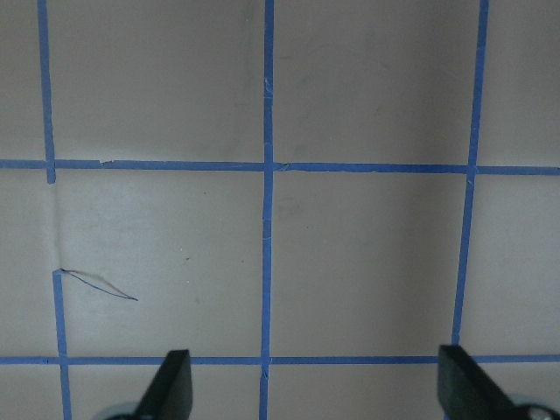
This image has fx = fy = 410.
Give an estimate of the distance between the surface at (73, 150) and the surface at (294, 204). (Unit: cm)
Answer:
25.6
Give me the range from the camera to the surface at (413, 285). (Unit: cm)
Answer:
49.7
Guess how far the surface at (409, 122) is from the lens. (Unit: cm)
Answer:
46.4
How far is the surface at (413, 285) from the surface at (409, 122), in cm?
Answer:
19.6
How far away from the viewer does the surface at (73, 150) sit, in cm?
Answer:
45.5
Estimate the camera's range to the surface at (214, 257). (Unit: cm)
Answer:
48.2
